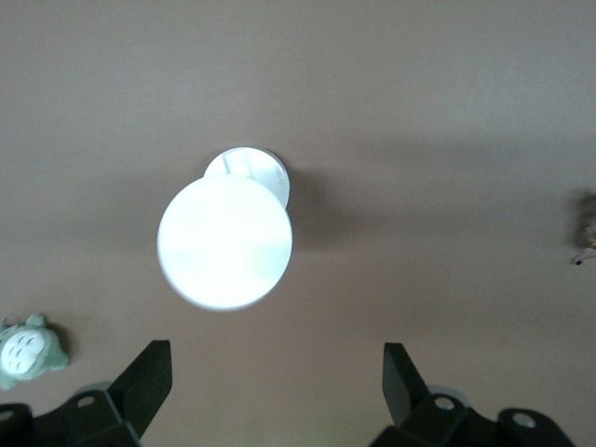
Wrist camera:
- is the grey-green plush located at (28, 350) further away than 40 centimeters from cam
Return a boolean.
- True
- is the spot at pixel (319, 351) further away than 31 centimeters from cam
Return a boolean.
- True
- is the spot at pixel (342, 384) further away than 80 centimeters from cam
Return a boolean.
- False
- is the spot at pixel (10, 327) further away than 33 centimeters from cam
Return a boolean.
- True
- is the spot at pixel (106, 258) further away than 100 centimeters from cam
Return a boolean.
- False
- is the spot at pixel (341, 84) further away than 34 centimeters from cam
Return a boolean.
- True
